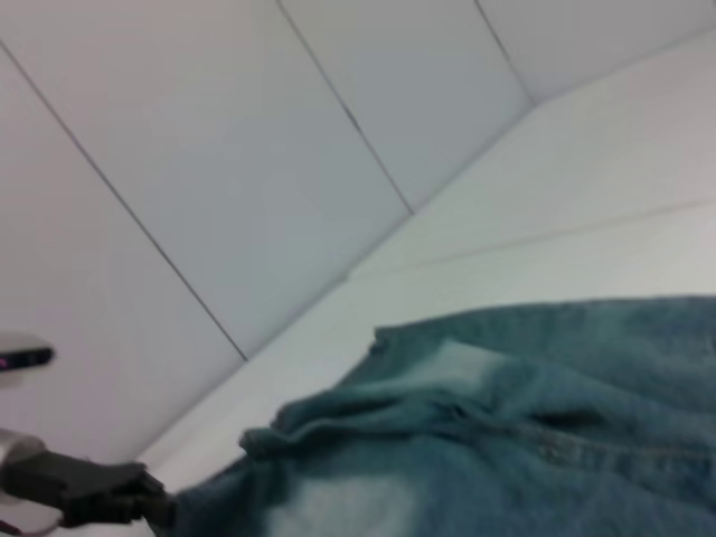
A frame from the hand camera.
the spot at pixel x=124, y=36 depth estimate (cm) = 93.8
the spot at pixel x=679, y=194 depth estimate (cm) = 60.0
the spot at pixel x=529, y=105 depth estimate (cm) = 131.7
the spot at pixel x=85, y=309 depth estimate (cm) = 89.3
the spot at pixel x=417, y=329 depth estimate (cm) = 66.2
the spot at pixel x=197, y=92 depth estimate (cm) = 98.5
